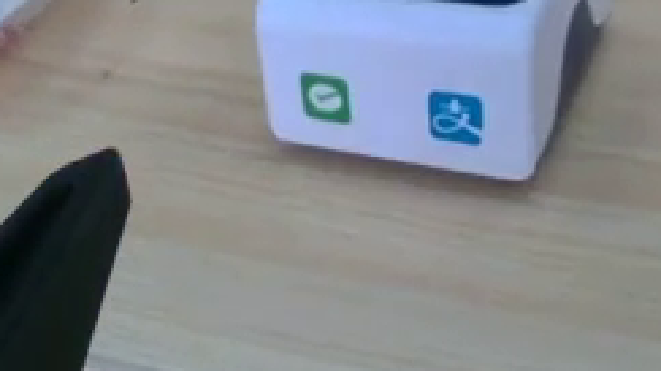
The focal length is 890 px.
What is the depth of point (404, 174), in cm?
30.7
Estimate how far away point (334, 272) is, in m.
0.280
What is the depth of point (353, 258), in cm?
28.4
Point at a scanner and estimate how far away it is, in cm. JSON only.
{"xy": [442, 9], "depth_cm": 27.0}
